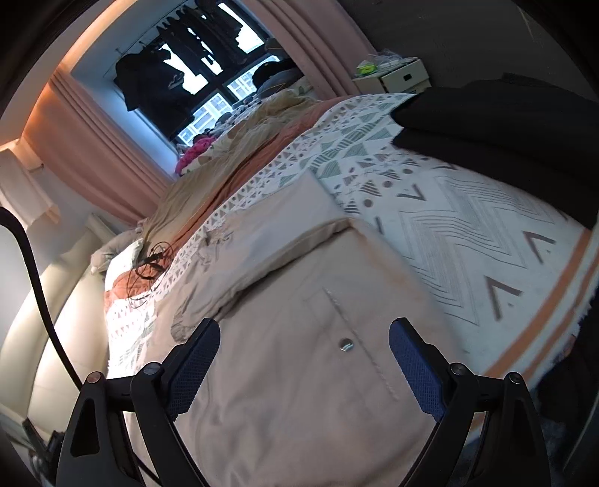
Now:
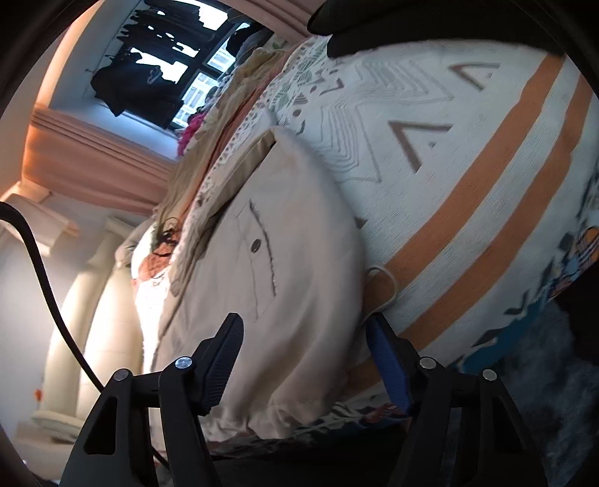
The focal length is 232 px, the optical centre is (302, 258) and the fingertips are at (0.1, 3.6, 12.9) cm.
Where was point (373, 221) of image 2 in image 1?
[472, 354]
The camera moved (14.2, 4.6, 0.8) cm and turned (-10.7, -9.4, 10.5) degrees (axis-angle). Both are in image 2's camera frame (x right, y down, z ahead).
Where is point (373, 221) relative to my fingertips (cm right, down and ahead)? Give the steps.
Same point in image 1: (472, 354)
Lens distortion: too large to triangulate
Estimated depth ≈ 12.3 cm
Right of the camera ≈ 4.0 cm
Down from the camera ≈ -2.0 cm
Offset = (right, down, depth) − fingertips = (4.0, -2.0, 12.3) − (0.1, 3.6, 12.9) = (3.9, -5.6, -0.6) cm
If I closed now, would that point be between the fingertips? no
